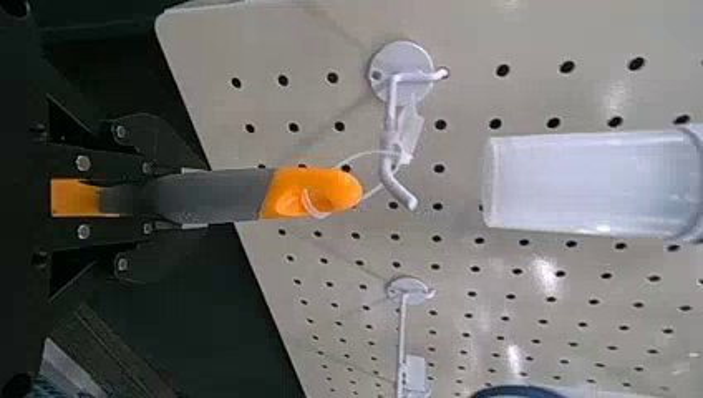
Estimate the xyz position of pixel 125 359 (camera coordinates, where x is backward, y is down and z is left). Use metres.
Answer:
(-0.496, 0.218, 0.318)

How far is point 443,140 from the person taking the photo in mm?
206

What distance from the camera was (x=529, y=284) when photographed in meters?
0.264

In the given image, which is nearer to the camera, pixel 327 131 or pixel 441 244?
pixel 327 131

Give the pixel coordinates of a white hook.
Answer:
(388,145)

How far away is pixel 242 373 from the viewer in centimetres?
49.3

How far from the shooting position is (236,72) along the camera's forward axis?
0.203m

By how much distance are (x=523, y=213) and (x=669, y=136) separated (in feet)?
0.141

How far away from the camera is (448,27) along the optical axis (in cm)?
17.0

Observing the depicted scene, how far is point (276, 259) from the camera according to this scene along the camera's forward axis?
29.8cm

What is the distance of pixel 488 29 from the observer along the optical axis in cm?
16.7

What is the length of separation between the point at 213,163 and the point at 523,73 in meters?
0.197

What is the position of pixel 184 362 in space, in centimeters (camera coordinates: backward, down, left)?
(-50.2, 22.4, 23.7)

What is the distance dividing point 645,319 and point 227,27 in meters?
0.345

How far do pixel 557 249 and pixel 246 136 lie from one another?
21.8cm

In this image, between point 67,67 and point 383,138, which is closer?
point 383,138

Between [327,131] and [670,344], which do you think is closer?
[327,131]

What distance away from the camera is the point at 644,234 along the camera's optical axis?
105 mm
